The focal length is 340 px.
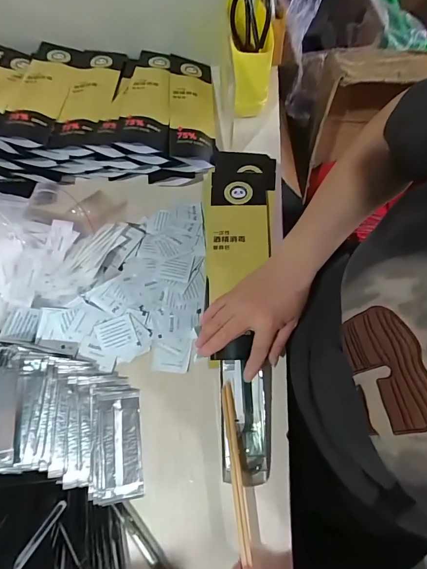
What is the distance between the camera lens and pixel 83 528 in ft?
1.279

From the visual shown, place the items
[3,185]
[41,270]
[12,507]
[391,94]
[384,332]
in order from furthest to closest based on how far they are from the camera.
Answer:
[391,94]
[3,185]
[41,270]
[12,507]
[384,332]

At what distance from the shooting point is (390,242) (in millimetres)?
279

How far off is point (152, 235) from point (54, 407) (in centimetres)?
27.1

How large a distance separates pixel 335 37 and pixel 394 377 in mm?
1387

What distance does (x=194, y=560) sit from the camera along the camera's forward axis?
38.2 centimetres

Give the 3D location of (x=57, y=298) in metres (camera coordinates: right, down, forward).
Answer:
(-0.216, 0.020, 0.473)

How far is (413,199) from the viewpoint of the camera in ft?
0.931

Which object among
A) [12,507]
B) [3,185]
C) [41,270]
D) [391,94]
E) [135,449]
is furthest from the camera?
[391,94]

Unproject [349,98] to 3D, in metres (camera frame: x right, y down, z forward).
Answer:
(0.387, -0.529, 0.954)

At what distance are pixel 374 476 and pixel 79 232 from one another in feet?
1.650

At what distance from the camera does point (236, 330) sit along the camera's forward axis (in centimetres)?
39.4

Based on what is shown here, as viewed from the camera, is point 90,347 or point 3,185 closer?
point 90,347

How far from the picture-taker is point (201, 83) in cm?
62.0

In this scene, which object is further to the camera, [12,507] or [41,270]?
[41,270]

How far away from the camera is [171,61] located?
63.3 cm

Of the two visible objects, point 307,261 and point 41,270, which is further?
point 41,270

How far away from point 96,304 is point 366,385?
0.355m

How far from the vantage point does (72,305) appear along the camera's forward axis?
47.2cm

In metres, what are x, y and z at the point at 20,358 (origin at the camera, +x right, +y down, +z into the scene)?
(-0.233, 0.090, 0.415)

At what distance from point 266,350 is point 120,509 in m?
0.258

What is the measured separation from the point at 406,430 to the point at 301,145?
992 mm

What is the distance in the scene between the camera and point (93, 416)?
43.1 cm
